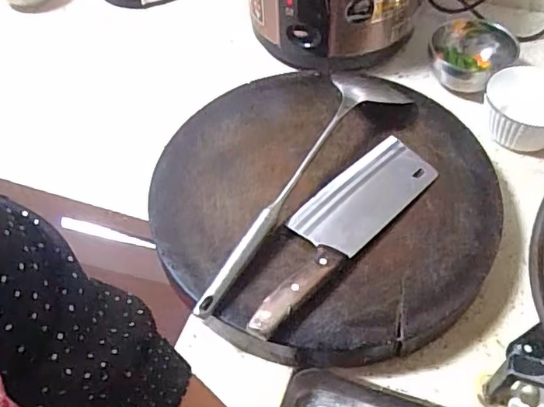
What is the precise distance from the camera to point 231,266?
0.52 meters

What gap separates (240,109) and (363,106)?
155 mm

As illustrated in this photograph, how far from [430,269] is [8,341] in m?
0.40

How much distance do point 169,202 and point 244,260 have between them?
11.8cm

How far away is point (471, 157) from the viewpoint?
620 mm

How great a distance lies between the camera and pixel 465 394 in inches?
20.24

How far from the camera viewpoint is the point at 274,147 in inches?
25.20

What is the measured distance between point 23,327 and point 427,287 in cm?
37.9

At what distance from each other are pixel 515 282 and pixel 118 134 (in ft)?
2.74

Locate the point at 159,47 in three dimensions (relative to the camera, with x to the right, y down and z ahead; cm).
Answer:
(-21.0, -29.2, 101.4)

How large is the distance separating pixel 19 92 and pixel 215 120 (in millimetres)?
618

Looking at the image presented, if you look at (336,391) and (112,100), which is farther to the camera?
(112,100)

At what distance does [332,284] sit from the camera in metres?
0.52

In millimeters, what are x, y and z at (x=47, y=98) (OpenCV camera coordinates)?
(-456, -214, 1101)

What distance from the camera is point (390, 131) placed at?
64.9cm

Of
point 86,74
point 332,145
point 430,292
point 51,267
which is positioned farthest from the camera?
point 86,74

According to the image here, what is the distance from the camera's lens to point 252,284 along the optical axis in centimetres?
53.3

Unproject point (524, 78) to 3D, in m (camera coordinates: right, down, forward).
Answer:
(0.311, -0.153, 0.666)

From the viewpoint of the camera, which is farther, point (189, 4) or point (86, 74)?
point (86, 74)

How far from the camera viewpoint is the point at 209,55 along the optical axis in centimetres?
100.0

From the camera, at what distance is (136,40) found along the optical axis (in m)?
1.01

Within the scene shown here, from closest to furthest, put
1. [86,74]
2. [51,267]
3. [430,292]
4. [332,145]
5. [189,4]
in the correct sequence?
[51,267] < [430,292] < [332,145] < [189,4] < [86,74]

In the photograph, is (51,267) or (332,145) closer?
(51,267)
